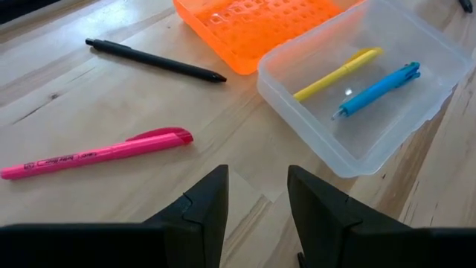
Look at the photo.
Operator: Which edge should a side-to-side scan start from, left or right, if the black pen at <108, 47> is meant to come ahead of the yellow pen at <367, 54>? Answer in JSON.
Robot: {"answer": "left"}
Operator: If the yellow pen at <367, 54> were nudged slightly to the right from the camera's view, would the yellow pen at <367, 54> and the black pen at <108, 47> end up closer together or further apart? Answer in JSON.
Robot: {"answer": "further apart"}
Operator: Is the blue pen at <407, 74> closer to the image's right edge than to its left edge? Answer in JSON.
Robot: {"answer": "yes"}
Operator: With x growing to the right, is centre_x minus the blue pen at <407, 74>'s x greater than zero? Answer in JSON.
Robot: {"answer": "no"}
